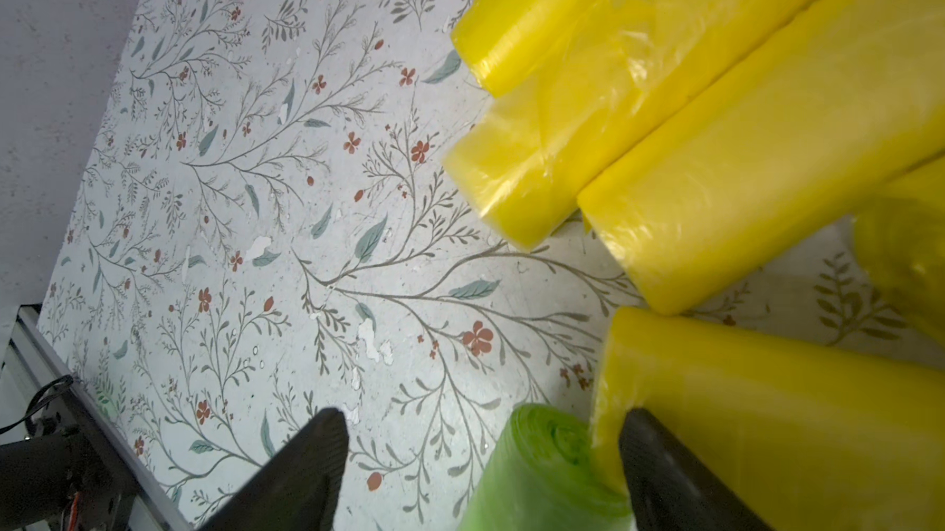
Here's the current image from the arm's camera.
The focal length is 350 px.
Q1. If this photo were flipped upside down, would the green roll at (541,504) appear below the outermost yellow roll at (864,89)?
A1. no

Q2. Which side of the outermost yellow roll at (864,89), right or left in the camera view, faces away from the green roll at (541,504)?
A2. right

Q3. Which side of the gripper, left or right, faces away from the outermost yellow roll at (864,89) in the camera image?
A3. left

